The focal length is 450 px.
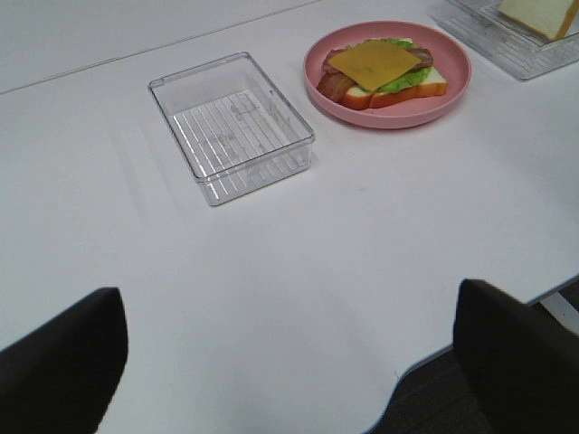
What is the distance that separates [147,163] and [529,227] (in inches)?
16.11

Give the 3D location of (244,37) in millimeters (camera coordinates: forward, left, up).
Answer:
(687, 66, 245)

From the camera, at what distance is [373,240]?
0.432 metres

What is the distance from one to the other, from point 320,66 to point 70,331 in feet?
1.854

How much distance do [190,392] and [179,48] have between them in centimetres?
50.8

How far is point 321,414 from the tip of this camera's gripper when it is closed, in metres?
0.249

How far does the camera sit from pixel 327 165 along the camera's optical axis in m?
0.502

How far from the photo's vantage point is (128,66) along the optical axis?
65.2 centimetres

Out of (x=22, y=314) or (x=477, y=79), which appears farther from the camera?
(x=477, y=79)

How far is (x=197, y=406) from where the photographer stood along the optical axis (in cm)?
34.1

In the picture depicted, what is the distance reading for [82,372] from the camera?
0.097m

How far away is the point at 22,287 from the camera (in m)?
0.419

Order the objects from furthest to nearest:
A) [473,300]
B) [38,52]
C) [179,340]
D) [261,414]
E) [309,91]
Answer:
1. [38,52]
2. [309,91]
3. [179,340]
4. [261,414]
5. [473,300]

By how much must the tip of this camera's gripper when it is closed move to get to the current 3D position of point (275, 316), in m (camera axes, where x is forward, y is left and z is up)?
(0.265, 0.011, -0.072)

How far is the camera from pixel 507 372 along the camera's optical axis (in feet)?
0.318

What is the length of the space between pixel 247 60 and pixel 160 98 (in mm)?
118

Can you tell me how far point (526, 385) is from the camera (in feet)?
0.295

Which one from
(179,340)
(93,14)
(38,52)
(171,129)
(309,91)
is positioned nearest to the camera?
(179,340)

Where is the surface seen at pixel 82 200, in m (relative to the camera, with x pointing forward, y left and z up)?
(0.486, 0.222, -0.003)

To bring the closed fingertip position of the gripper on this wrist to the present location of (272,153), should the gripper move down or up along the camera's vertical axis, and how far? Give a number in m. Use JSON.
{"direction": "up", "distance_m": 0.077}

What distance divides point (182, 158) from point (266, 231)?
14.9 centimetres

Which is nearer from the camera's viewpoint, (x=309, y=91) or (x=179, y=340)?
(x=179, y=340)

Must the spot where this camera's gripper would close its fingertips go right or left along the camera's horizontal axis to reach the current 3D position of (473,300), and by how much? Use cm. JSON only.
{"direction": "right", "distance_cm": 4.5}

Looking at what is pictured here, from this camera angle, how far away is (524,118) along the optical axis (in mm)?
534

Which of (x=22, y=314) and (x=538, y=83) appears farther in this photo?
(x=538, y=83)

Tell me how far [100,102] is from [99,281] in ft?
0.927

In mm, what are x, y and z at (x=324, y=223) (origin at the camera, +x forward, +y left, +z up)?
(449, -37, -27)
